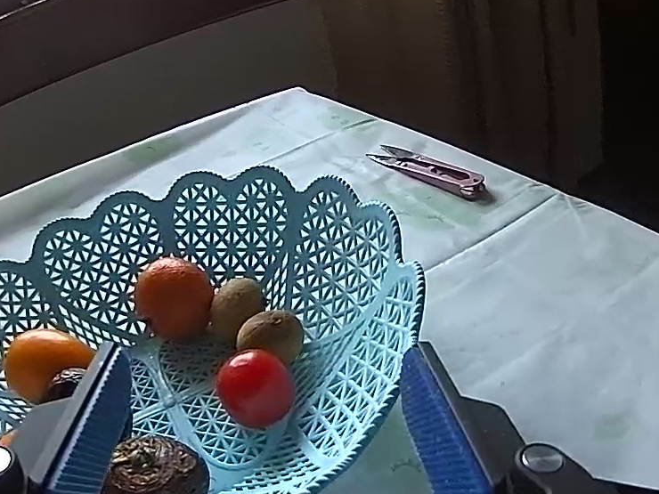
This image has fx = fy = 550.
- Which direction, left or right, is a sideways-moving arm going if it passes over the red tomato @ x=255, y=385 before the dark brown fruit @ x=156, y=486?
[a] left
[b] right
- [a]
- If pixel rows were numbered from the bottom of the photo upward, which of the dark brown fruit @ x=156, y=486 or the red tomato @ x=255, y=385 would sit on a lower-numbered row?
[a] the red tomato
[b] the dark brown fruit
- [b]
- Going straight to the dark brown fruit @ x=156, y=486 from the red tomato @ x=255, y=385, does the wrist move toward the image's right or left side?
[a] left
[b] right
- [a]
